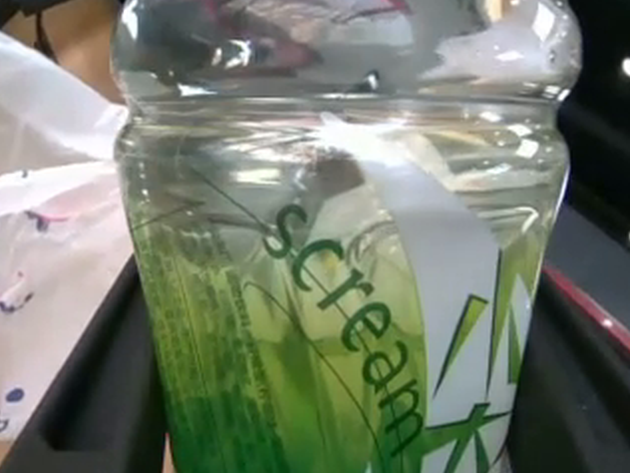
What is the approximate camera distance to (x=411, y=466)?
85mm

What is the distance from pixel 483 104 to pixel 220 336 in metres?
0.044

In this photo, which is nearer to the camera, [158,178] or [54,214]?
[158,178]

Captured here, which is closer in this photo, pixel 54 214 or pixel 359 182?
pixel 359 182

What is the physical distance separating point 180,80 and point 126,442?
46mm

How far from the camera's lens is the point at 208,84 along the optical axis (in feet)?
0.268

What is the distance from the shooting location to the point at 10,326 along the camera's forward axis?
0.259 meters

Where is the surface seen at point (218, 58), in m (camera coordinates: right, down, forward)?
(-0.012, -0.022, 0.081)

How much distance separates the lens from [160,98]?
0.084 metres

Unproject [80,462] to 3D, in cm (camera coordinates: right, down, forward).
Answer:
(-2.8, 2.6, 7.3)

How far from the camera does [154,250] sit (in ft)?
0.277

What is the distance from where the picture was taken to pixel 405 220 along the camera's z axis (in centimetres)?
7.7

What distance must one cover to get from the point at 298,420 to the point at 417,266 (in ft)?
0.082

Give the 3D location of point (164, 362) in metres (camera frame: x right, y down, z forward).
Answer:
(-0.021, 0.018, 0.089)

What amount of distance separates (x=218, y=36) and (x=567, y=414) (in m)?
0.064

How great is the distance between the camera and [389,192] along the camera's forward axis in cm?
7.6

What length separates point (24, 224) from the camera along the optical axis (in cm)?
24.3

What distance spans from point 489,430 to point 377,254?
3.3 centimetres

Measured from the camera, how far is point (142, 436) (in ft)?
0.268

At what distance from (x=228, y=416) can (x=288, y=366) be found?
1.2cm

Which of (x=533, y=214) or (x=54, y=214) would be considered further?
(x=54, y=214)
